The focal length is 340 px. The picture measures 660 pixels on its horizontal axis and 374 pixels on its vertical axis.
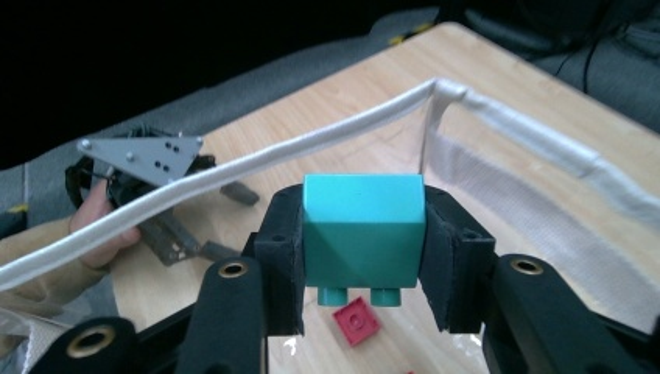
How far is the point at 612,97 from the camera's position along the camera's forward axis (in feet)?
4.234

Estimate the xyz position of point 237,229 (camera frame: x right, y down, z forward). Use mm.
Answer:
(-103, 48, 377)

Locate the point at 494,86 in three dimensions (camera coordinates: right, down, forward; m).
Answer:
(0.226, -0.138, 0.462)

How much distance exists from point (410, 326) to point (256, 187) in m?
0.230

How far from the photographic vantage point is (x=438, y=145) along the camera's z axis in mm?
189

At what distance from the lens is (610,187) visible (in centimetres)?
12.7

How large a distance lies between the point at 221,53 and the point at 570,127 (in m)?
1.195

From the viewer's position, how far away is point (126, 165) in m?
0.251

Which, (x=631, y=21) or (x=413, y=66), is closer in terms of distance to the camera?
(x=413, y=66)

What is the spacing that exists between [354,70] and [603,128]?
1.080ft

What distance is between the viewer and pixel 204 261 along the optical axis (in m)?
0.358

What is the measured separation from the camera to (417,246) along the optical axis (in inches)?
3.32

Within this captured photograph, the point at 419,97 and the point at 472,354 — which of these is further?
the point at 472,354

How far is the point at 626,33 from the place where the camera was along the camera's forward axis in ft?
4.877

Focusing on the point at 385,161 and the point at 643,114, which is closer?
the point at 385,161

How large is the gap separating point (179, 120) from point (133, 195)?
1.178 meters

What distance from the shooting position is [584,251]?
0.533 feet

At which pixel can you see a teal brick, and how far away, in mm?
(363,231), 83 mm
